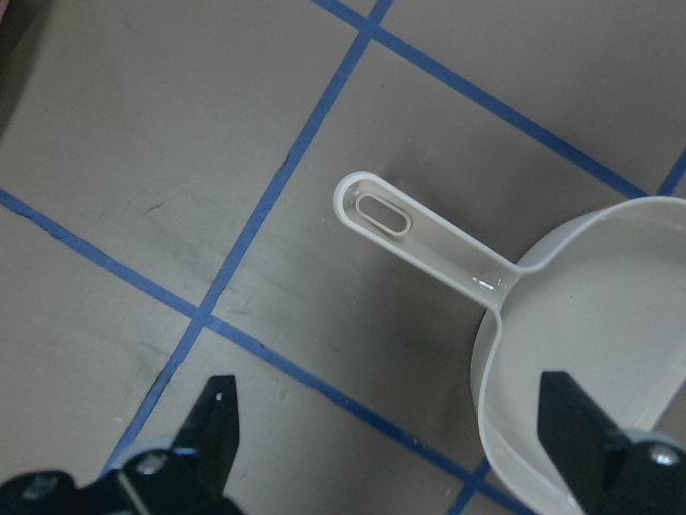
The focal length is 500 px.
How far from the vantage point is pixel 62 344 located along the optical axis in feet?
1.227

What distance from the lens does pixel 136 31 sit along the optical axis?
0.351m

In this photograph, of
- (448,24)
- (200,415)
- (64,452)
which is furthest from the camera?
(64,452)

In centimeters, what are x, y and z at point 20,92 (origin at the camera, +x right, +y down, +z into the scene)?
(-23.7, -11.7, 35.7)

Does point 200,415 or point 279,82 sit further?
point 279,82

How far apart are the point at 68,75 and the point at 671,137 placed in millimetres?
430

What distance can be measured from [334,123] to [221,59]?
0.091 metres

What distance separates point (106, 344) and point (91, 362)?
0.018 m

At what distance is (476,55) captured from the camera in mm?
349

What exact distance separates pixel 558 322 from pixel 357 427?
168 mm

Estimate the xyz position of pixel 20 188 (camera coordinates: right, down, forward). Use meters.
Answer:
(-0.241, -0.049, 0.363)

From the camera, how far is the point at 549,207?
0.359 metres

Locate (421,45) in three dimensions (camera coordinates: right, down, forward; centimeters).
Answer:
(4.9, -14.7, 34.9)

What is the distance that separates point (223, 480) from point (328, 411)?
0.844ft

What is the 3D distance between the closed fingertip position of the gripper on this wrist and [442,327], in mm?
217

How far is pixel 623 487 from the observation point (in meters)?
0.080

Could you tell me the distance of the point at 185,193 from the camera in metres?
0.362

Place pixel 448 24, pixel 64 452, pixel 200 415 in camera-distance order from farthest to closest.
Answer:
pixel 64 452 > pixel 448 24 > pixel 200 415

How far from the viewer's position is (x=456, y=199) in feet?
1.179

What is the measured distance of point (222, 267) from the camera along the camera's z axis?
0.367 metres

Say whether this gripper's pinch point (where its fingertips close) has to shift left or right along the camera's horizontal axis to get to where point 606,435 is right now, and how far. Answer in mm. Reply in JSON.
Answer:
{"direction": "right", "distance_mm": 43}

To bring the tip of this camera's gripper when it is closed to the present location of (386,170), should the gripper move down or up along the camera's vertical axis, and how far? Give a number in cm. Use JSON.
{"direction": "up", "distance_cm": 10.0}

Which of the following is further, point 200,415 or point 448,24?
point 448,24

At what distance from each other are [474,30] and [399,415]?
28.2cm

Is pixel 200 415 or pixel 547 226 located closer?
pixel 200 415

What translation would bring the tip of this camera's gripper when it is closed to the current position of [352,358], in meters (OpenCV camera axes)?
(-0.011, 0.037, 0.213)

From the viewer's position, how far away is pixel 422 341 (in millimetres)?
370
